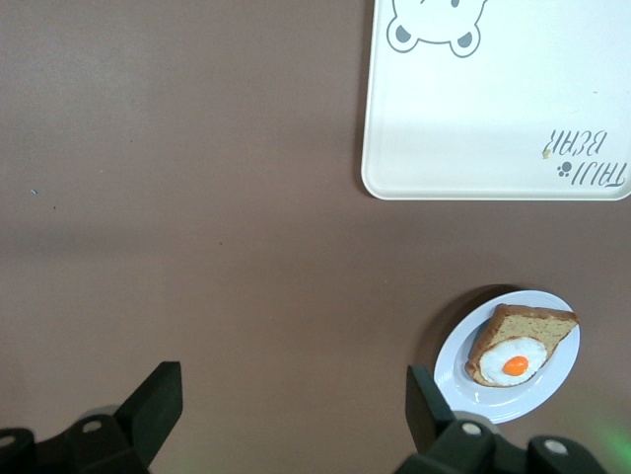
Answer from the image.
Query: How far is the fingertip position from the slice in centimeters?
Result: 41.3 cm.
Query: Is the cream bear-printed tray at (500,99) inside 25 cm of the manipulator's finger tips? True or false?
Result: False.
